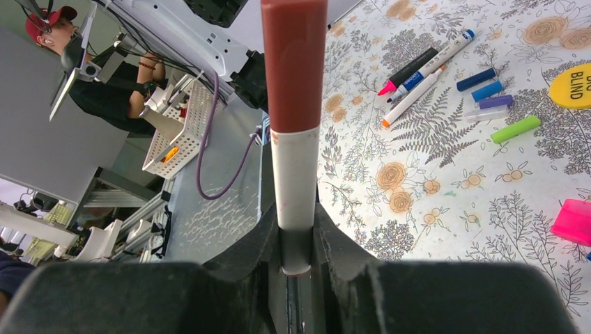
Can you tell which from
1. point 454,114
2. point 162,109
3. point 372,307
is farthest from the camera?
point 162,109

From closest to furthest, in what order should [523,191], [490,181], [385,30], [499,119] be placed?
[523,191] < [490,181] < [499,119] < [385,30]

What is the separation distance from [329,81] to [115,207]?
92.83 inches

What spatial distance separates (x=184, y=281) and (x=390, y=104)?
1.493 ft

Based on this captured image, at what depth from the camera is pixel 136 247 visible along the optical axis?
81.7cm

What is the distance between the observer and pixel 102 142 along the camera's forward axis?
7.280 feet

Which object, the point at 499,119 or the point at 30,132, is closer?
the point at 499,119

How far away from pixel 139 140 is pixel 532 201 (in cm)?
269.2

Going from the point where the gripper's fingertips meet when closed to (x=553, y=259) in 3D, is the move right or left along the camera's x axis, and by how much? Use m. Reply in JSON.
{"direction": "right", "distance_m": 0.206}

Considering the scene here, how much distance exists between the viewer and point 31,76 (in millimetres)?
1967

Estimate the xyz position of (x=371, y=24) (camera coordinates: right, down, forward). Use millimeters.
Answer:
(146, -291, 595)

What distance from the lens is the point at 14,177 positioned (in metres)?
1.782

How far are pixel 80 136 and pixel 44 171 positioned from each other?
330mm

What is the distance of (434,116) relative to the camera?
1.262ft

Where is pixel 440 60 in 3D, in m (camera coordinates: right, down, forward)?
(0.195, -0.151, 0.410)

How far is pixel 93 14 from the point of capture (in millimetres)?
697

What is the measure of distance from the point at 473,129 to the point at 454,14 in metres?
0.222

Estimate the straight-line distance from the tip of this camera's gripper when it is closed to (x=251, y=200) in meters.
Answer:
0.428

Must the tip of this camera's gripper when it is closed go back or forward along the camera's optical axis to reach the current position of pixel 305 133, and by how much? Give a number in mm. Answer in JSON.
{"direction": "back", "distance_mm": 71}

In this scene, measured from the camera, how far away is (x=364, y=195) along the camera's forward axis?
39.9cm

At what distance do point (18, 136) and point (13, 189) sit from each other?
60.9cm

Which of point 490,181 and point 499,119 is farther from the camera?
point 499,119

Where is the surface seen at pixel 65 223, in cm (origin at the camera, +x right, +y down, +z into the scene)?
(-147.7, 33.4, 189.3)

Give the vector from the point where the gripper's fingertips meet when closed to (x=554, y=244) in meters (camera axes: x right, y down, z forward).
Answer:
(0.210, 0.043, 0.095)

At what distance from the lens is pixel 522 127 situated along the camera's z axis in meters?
0.297

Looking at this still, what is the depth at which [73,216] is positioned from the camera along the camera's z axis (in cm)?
193.6
